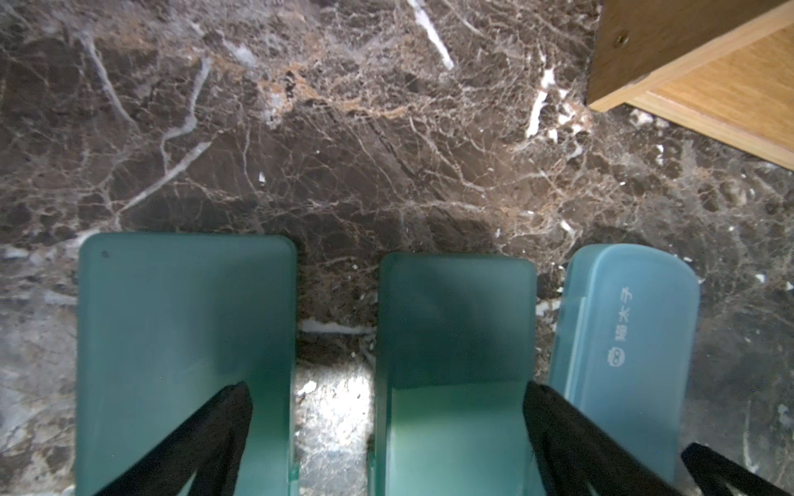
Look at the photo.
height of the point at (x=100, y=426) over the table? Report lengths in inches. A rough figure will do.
1
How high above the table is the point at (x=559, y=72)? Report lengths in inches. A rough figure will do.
0
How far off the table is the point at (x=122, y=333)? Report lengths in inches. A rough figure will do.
1
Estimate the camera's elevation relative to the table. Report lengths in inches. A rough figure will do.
5
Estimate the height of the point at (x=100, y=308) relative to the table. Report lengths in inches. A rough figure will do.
1
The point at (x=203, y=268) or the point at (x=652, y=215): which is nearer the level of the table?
point at (x=652, y=215)
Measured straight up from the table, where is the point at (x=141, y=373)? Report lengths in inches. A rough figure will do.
1
